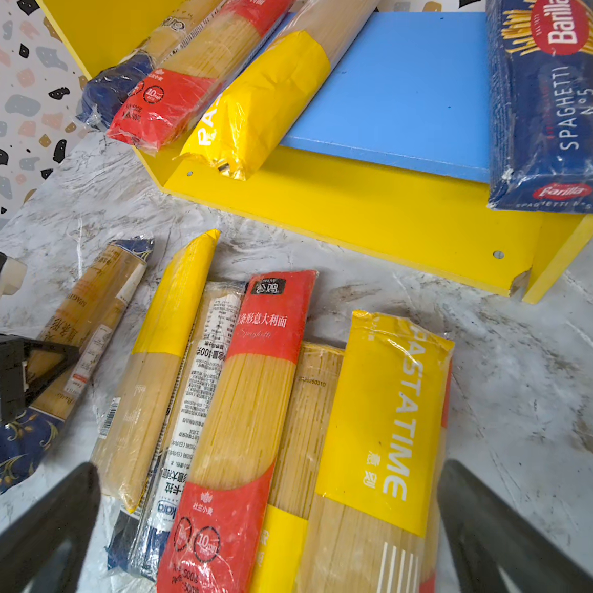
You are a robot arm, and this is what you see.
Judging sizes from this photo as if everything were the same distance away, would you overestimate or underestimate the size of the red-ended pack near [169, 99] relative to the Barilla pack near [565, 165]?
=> underestimate
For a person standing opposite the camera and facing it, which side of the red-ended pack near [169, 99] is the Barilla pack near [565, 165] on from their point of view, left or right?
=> left
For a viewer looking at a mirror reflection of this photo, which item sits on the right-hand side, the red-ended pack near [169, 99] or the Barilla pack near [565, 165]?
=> the red-ended pack
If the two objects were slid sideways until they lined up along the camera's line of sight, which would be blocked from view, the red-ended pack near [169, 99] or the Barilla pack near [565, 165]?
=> the red-ended pack
